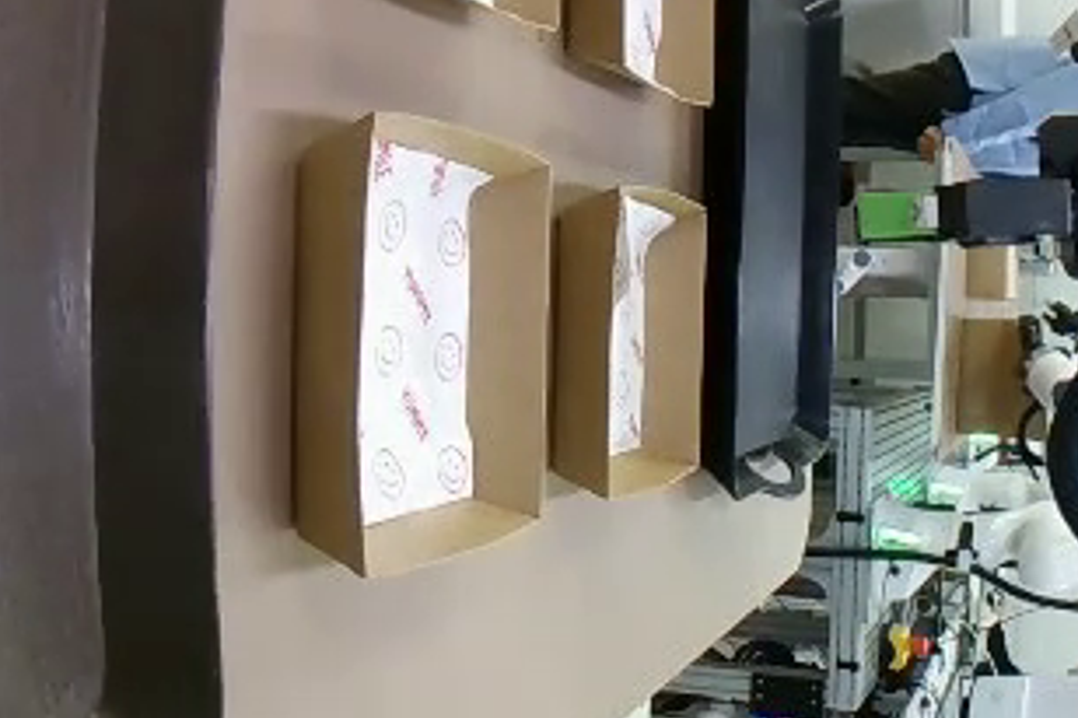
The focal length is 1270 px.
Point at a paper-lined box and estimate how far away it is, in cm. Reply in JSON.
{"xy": [400, 492], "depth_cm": 45.1}
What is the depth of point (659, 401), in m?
0.705
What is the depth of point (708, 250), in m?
0.783
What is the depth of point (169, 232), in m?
0.290
